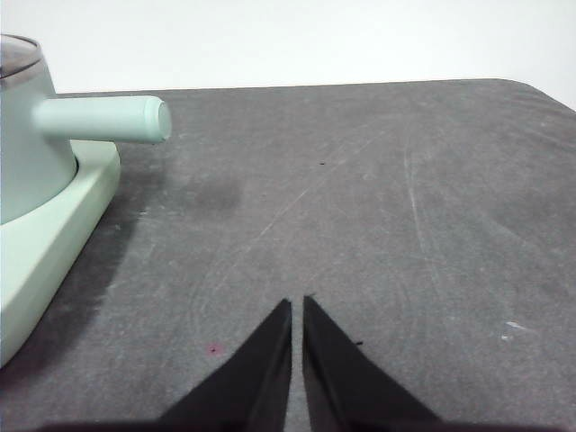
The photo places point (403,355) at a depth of 0.245 m.
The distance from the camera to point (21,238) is 0.253 m.
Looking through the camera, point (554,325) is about 0.264 m away.
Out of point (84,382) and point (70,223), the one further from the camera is point (70,223).
